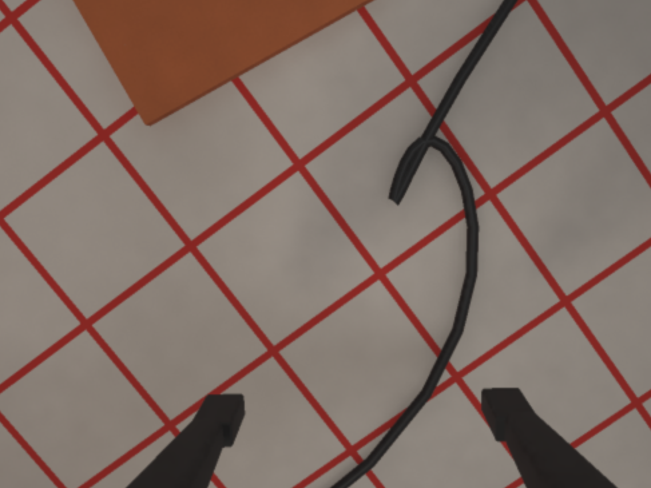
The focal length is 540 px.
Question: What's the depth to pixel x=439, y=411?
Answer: 8.5 inches

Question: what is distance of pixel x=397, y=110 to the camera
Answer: 7.8 inches

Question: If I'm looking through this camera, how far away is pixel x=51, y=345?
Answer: 8.5 inches

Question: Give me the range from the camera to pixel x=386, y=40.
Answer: 7.7 inches

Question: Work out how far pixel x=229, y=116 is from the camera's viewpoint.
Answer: 7.9 inches

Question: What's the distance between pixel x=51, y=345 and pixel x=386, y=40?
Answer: 6.8 inches

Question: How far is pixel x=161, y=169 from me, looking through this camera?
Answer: 8.0 inches

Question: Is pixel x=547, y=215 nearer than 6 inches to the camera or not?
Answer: no

